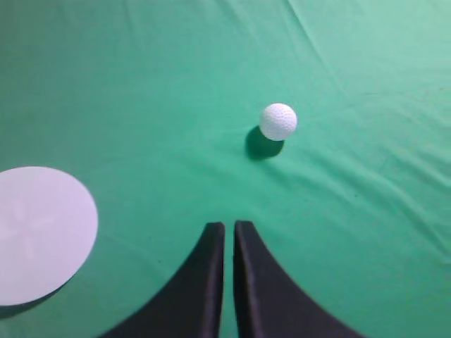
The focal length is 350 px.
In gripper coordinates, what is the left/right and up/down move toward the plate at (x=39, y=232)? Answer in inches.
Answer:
The sideways and vertical offset from the gripper's axis to the plate at (x=39, y=232) is 6.5 inches to the left and 3.8 inches down.
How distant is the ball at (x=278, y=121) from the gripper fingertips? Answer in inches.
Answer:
The ball at (x=278, y=121) is located 9.5 inches from the end effector's fingertips.
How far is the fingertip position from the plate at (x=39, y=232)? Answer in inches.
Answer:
The separation between the fingertips and the plate at (x=39, y=232) measures 9.8 inches.
